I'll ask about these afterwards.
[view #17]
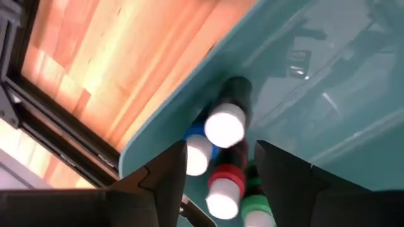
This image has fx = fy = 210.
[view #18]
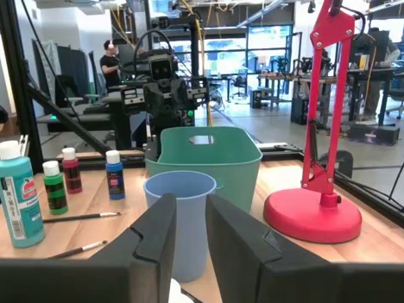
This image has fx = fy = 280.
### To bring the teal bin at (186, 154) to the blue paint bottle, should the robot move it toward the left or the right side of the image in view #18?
Left

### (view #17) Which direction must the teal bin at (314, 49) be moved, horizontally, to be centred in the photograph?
Left

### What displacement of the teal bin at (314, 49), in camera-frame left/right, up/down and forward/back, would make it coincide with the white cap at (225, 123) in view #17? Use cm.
9.0 centimetres left; 6.7 centimetres down; 5.9 centimetres back

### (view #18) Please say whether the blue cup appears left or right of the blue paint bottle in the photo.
Right

